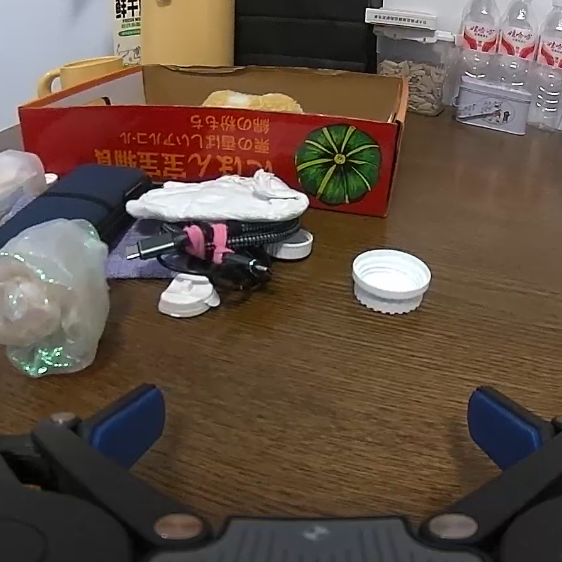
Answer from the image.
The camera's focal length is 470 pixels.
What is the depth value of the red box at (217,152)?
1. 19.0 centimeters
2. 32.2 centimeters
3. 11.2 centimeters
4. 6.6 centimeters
2
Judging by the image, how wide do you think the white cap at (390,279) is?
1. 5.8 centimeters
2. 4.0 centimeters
2
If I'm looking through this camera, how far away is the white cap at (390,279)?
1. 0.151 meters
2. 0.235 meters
2
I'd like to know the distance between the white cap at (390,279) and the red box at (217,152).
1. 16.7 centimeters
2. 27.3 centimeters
1
